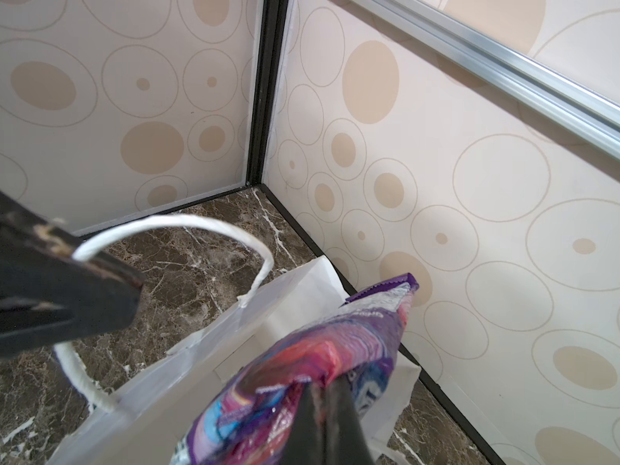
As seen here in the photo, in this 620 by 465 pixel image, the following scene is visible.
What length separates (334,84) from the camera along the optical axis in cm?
43.8

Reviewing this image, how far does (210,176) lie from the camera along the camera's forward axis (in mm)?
634

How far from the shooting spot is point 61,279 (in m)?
0.076

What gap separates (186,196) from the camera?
2.058 feet

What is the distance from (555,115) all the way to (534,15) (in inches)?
3.78

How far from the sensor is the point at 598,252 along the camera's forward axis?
0.856ft

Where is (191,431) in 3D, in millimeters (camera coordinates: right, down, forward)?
(-39, 62, 90)

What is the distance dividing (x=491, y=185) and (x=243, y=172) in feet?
1.834

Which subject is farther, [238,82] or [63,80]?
[238,82]

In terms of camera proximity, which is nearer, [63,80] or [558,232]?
[558,232]

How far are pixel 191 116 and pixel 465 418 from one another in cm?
72.8

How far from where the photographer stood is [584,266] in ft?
0.895

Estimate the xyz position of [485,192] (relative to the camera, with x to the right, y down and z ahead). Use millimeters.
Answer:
(229, -48, 323)

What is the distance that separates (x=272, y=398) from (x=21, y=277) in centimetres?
7.4

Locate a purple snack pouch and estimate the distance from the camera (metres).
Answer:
(317, 346), 0.091 metres

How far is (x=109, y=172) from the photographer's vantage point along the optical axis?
0.480m

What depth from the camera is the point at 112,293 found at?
84 millimetres

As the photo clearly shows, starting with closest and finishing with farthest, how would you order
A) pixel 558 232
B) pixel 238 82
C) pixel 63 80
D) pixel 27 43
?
pixel 558 232 → pixel 27 43 → pixel 63 80 → pixel 238 82
